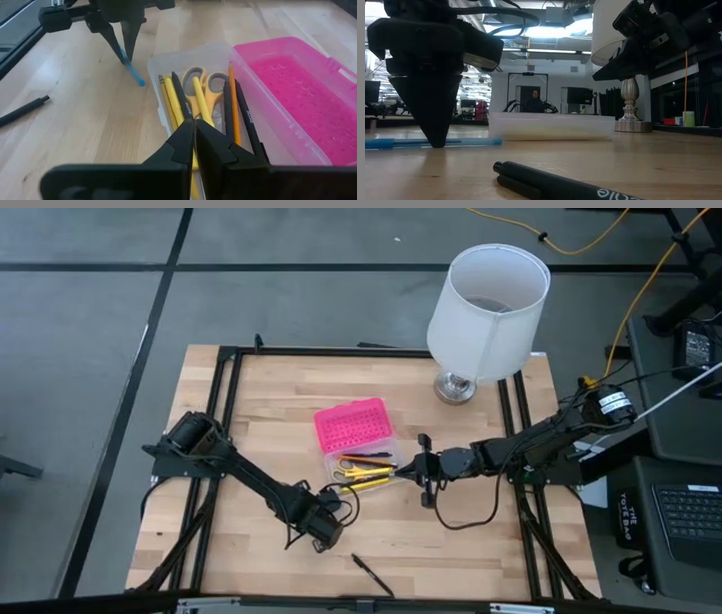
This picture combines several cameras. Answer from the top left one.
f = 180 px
After going 100 mm forward, am I still short of the supply box at pixel <290, 95>?
Yes.

How much do the fingers need to go left or right to get in line with the supply box at pixel <290, 95>?
Right by 154 mm.

